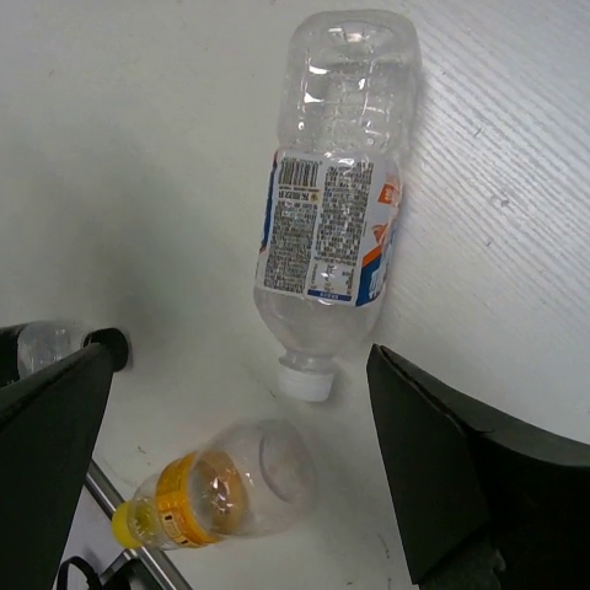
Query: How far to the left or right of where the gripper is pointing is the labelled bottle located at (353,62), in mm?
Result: Right 49 mm.
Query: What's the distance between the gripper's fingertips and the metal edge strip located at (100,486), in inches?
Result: 11.4 in.
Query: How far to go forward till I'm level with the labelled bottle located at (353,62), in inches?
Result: 5.8 in.
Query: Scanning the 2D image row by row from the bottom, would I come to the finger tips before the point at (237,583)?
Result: No.
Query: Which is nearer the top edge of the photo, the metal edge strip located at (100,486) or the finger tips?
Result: The finger tips.
